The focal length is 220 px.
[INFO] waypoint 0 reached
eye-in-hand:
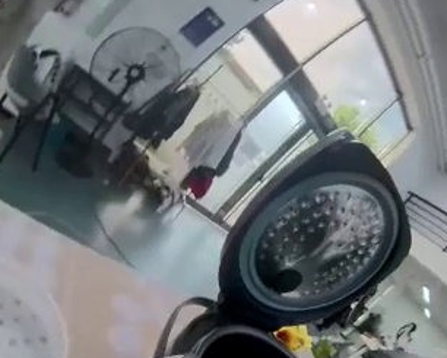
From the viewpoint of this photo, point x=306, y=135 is 3.55 metres away.
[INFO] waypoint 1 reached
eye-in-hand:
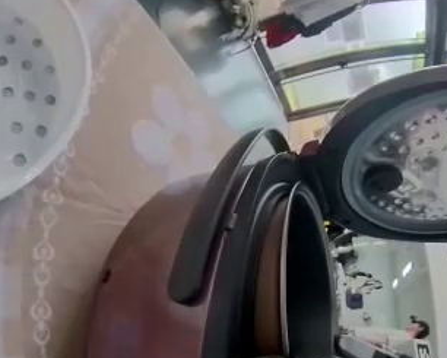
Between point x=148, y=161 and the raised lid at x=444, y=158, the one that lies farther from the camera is point x=148, y=161.
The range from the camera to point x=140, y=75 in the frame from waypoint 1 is 0.32 metres.
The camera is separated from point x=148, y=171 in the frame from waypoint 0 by 2.78 metres.
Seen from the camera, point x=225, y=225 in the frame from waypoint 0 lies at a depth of 3.82 metres.
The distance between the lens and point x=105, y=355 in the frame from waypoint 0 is 0.26 metres.
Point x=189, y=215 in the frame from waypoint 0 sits 3.29 metres from the camera.
